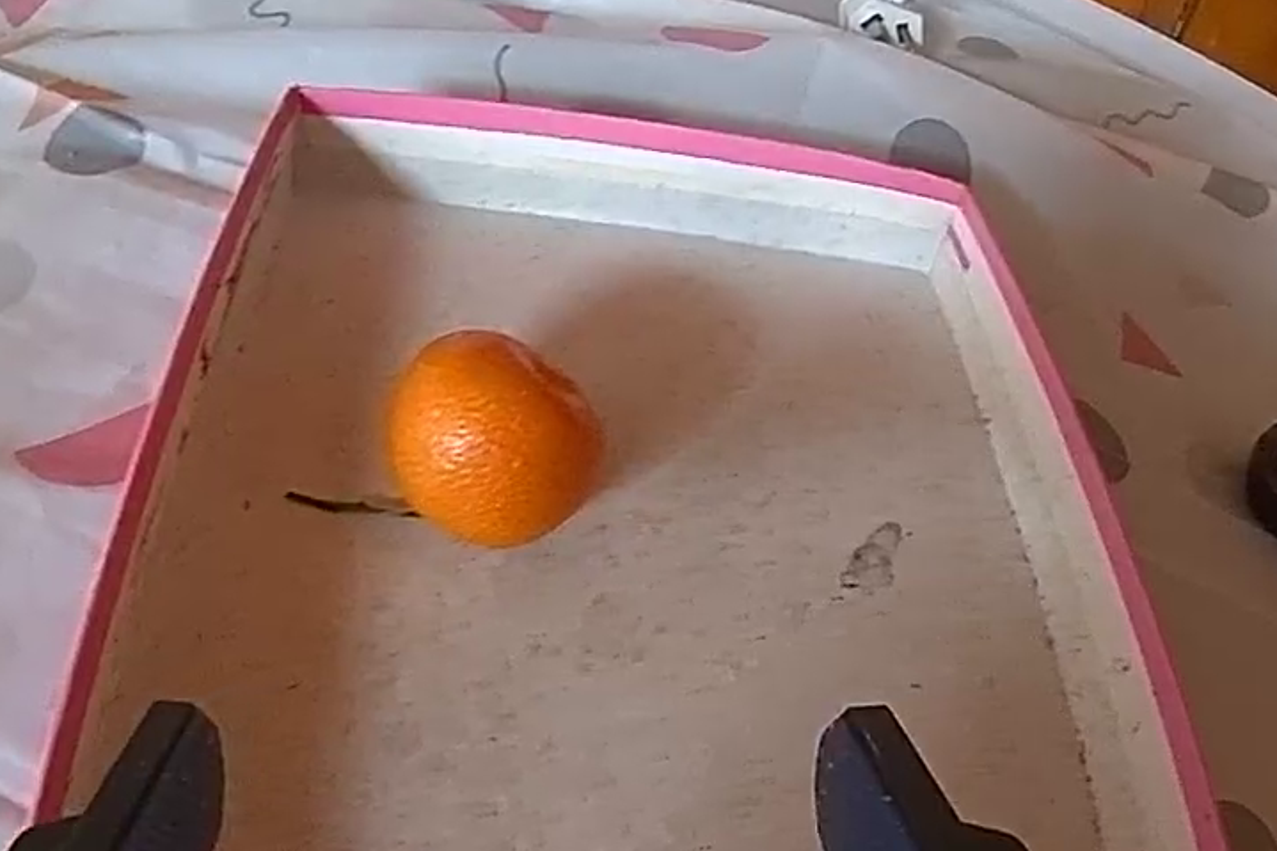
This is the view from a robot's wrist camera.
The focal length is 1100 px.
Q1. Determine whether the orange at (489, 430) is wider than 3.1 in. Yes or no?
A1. No.

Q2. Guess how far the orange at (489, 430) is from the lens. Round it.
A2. Roughly 7 in.

